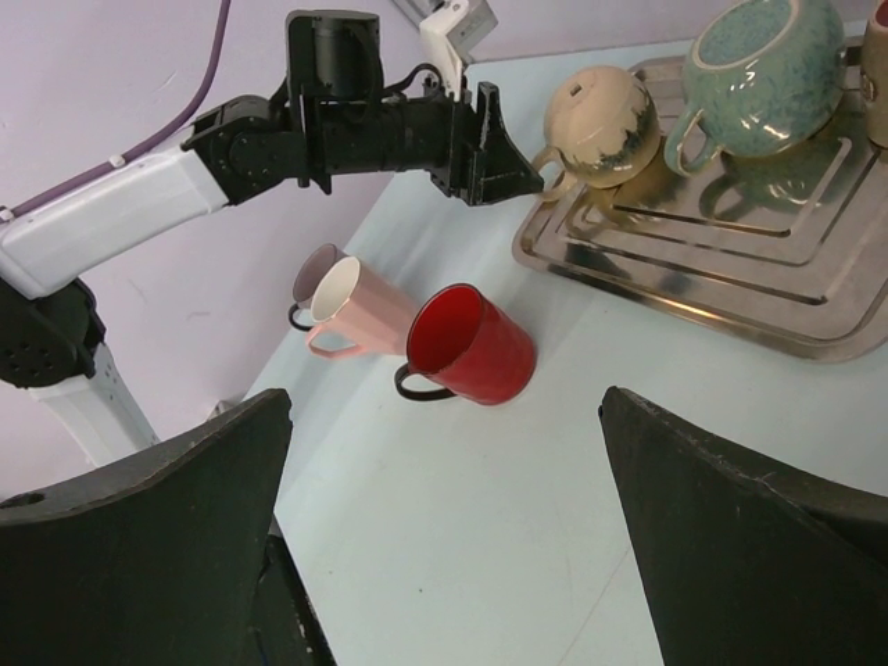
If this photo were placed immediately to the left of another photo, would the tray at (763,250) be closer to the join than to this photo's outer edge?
yes
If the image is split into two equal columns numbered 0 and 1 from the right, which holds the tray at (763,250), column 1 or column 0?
column 0
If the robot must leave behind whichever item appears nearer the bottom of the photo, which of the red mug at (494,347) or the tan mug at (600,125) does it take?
the tan mug
